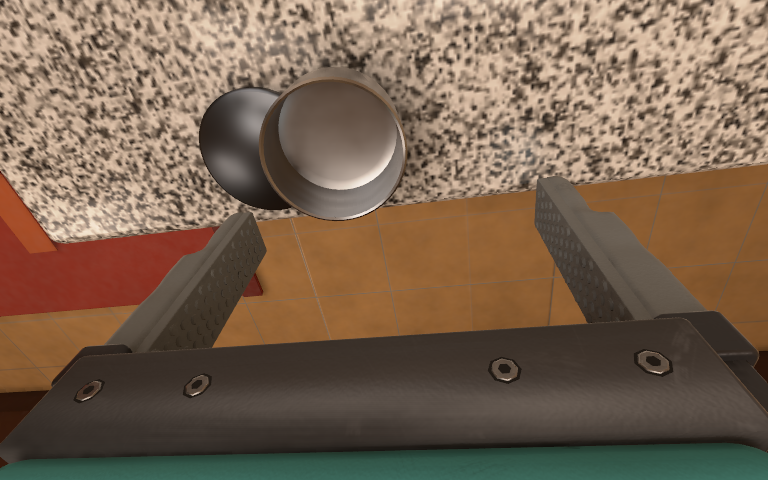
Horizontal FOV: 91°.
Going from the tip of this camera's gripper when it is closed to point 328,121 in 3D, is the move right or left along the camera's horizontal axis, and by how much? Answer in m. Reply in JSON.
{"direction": "left", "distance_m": 0.054}

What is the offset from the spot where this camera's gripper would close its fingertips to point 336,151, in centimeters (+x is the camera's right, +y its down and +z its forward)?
(-4.8, -7.6, 21.0)

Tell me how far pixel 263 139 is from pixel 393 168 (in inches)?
4.46

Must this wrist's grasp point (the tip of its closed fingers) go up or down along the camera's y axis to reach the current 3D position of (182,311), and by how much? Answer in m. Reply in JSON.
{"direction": "down", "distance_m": 0.029}

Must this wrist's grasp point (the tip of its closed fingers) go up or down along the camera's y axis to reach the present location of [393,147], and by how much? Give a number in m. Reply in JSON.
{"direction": "up", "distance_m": 0.079}

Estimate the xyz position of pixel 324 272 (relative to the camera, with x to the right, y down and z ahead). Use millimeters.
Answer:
(-225, 123, 1436)

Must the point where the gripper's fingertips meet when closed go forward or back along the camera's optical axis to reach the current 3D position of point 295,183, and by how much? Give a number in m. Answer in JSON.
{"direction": "forward", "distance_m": 0.195}

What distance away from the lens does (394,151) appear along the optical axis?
0.36 m

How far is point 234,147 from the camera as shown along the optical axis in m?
0.37

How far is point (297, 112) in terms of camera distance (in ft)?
1.12

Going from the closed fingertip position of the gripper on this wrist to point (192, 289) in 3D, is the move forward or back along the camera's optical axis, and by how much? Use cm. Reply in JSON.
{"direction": "back", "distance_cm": 3.9}

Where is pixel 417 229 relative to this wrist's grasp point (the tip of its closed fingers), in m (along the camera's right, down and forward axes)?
(0.113, -0.027, 1.158)

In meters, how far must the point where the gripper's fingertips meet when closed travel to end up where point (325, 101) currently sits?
0.23

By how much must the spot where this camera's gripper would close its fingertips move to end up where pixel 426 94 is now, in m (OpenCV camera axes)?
(0.035, -0.121, 0.187)

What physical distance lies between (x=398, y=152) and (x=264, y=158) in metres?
0.11

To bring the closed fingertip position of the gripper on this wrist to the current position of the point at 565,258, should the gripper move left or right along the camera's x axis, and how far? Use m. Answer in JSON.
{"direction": "right", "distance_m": 0.053}

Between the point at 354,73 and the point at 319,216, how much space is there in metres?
0.12

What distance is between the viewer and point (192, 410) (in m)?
0.06

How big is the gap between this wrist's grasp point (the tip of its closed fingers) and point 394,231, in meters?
1.17

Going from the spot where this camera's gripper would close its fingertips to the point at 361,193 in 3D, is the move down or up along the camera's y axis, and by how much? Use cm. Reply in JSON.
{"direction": "up", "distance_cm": 3.5}
